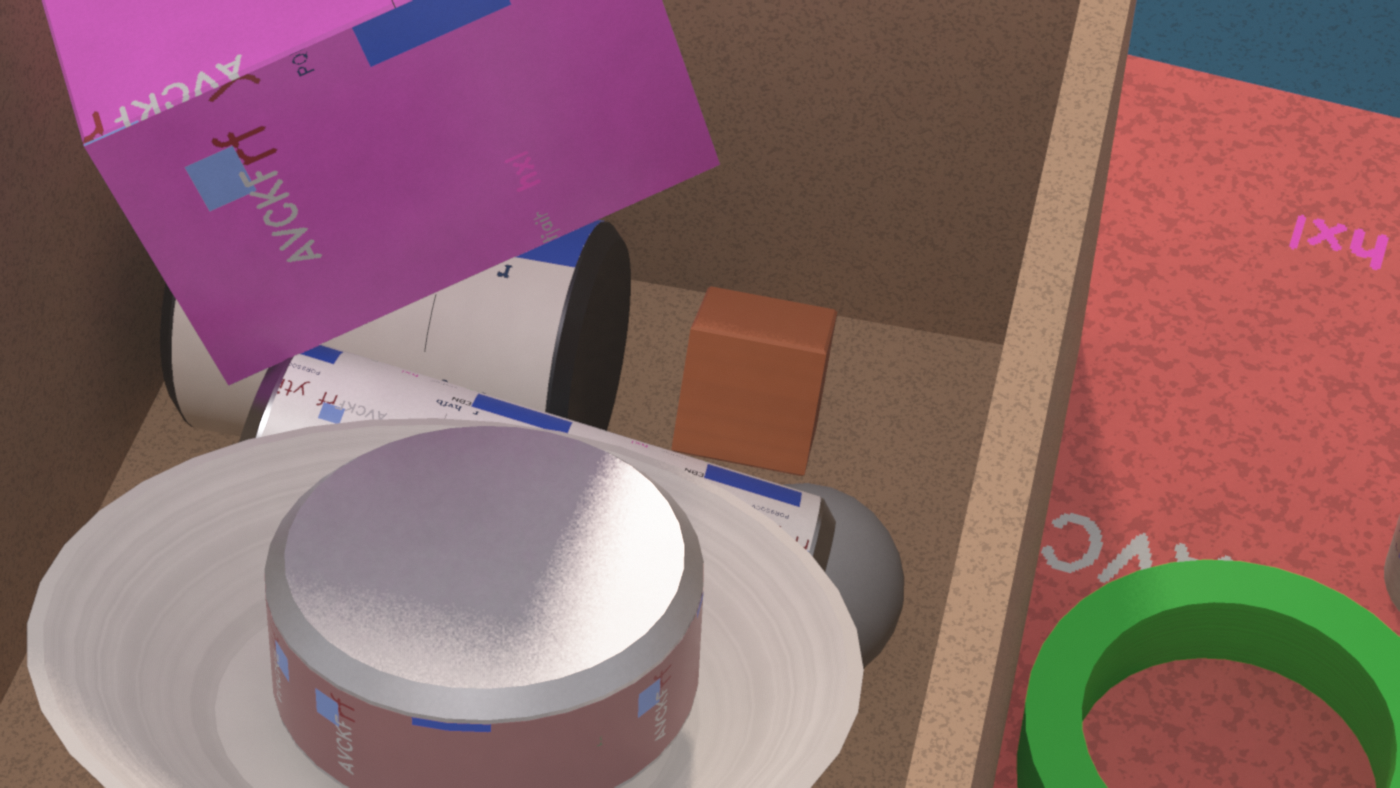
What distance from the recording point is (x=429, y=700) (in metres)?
0.48

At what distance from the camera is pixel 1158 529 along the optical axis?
712 millimetres

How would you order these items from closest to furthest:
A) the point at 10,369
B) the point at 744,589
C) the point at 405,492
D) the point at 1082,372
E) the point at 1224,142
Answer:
the point at 405,492 < the point at 744,589 < the point at 10,369 < the point at 1082,372 < the point at 1224,142

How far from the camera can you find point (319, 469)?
1.894 feet

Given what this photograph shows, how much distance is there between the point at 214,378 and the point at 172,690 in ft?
0.58

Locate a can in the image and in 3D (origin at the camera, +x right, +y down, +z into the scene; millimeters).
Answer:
[484, 615], at (-40, 42, 494)

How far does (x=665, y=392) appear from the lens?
74.1 centimetres

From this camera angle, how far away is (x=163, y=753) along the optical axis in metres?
0.50

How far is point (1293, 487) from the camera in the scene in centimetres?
72.2

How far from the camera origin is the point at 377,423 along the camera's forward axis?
58.7 centimetres

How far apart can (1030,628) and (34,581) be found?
0.847ft

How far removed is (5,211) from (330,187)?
99mm

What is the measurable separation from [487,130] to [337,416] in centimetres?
7.3

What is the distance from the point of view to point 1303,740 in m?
0.67

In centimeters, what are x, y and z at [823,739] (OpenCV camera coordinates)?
(2.4, 6.6, 50.3)

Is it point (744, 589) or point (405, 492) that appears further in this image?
point (744, 589)

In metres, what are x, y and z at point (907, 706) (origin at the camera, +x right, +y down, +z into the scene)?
(0.053, 0.079, 0.670)

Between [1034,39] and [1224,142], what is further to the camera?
[1224,142]
